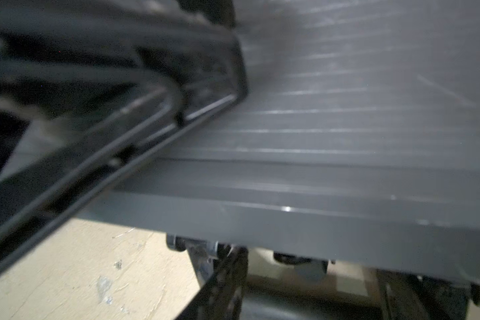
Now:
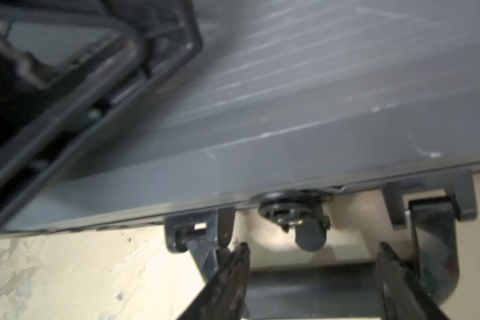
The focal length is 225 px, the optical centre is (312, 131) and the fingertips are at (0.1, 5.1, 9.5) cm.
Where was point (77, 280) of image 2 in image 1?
[82, 238]
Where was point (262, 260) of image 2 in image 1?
[258, 269]
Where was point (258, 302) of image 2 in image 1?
[248, 316]
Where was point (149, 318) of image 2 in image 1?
[143, 293]
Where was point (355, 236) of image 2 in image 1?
[357, 270]
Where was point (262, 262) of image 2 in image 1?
[259, 271]
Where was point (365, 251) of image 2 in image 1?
[364, 291]
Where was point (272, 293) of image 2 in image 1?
[263, 312]
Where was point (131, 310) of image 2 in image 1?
[127, 281]
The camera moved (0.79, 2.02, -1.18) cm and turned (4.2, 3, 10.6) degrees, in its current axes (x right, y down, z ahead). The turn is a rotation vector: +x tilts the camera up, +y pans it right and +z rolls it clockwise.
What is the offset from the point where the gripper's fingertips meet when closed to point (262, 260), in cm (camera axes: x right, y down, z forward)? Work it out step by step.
Match in image 1: (258, 269)
Lens distortion: small
Corrected for the turn = (258, 269) rotated by (-4.2, -3, -10.6) degrees = (272, 304)
Shift in y = 304 - 260 = 44 px
Pixels from centre = 304 - 131 = 173 px
Depth = (focal length · move down - pixels from centre · move ahead) / shift = (225 · 2.02 - 173 · (-1.18)) / 44 = (454.5 - (-204.14)) / 44 = 658.64 / 44 = 15.0 cm
Right of the camera ≈ -3.3 cm
Down from the camera ≈ 8.1 cm
Offset = (right, down, depth) - fingertips = (-3.3, 8.1, 15.0) - (0.1, 5.1, 9.5) = (-3.4, 3.0, 5.5) cm
Between the fingers? no
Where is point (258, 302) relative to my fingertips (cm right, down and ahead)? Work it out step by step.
Match in image 1: (248, 316)
Lens distortion: small
Corrected for the turn = (248, 316) rotated by (-4.2, -3, -10.6) degrees = (270, 359)
Shift in y = 359 - 302 = 57 px
Pixels from centre = 359 - 131 = 228 px
Depth = (focal length · move down - pixels from centre · move ahead) / shift = (225 · 2.02 - 228 · (-1.18)) / 57 = (454.5 - (-269.04)) / 57 = 723.54 / 57 = 12.7 cm
Right of the camera ≈ -3.1 cm
Down from the camera ≈ 9.0 cm
Offset = (right, down, depth) - fingertips = (-3.1, 9.0, 12.7) - (0.1, 5.1, 9.5) = (-3.2, 3.9, 3.2) cm
Between the fingers? no
